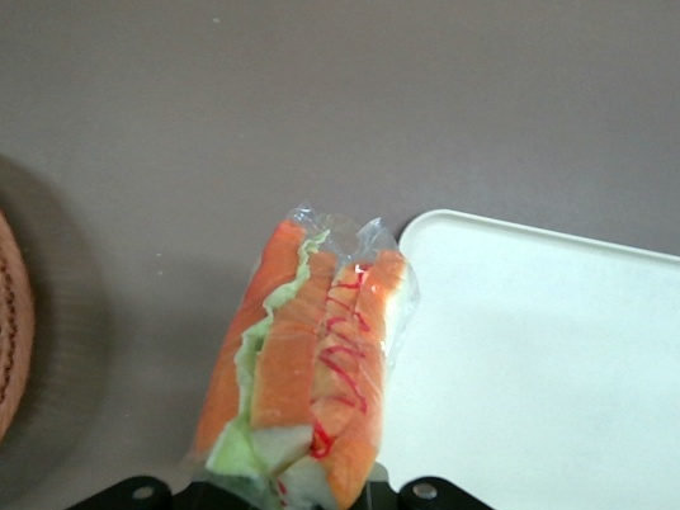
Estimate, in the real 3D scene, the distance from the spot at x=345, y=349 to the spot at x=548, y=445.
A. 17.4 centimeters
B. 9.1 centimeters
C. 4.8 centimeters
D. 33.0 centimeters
D
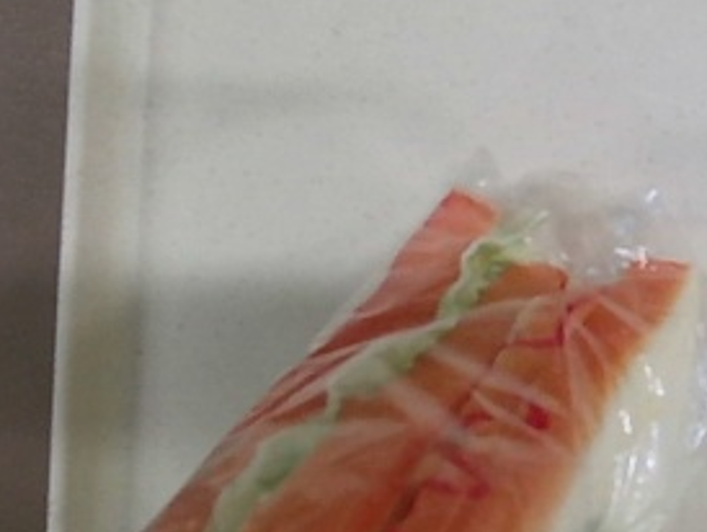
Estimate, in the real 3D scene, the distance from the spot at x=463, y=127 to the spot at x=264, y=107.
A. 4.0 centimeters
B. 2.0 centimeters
A
